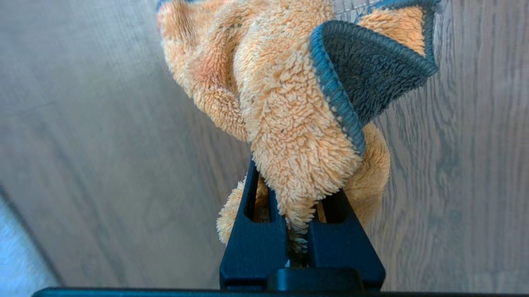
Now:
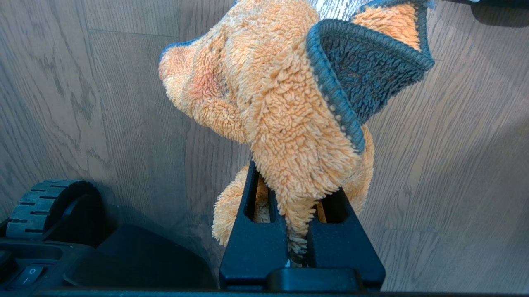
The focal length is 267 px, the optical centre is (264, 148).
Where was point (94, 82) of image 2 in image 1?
out of view
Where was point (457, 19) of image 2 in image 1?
out of view
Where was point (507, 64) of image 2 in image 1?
out of view
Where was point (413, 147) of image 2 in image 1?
out of view
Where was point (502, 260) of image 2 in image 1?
out of view
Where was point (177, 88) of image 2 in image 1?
moved
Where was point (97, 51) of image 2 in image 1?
out of view
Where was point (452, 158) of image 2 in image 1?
out of view
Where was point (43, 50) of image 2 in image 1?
out of view
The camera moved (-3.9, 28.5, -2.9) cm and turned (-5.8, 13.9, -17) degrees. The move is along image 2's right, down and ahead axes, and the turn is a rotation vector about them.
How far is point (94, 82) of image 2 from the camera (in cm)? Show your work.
Same point in image 1: out of view, so can't triangulate
Depth by eye ≈ 39.7 cm
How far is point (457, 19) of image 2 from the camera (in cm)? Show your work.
Same point in image 1: out of view, so can't triangulate
Depth by eye ≈ 35.9 cm
